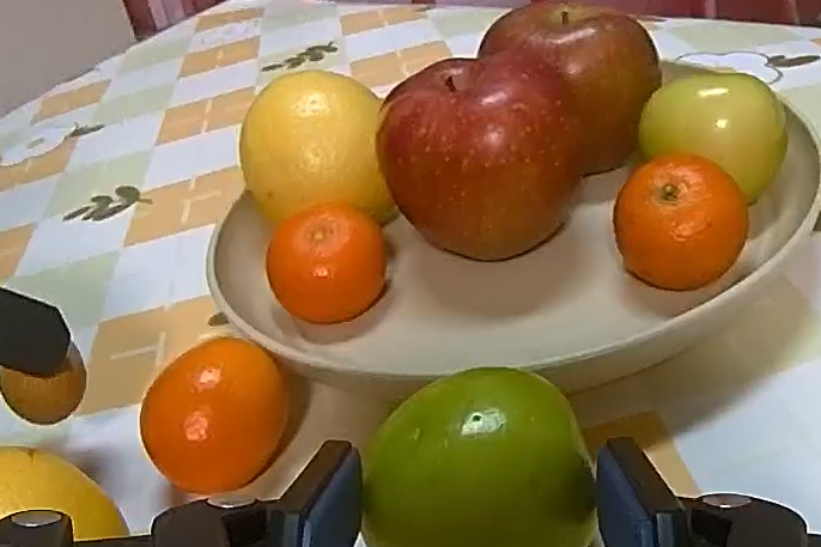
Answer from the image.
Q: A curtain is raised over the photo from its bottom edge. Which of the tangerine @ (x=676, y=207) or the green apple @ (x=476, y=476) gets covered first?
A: the green apple
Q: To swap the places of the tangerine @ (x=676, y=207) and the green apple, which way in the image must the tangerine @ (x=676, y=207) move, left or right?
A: left
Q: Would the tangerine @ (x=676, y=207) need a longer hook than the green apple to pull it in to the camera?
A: yes
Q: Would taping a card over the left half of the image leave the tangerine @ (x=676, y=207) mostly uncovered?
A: yes
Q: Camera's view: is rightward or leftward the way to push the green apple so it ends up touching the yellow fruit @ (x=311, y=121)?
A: leftward
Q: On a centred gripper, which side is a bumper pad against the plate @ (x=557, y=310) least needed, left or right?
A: left
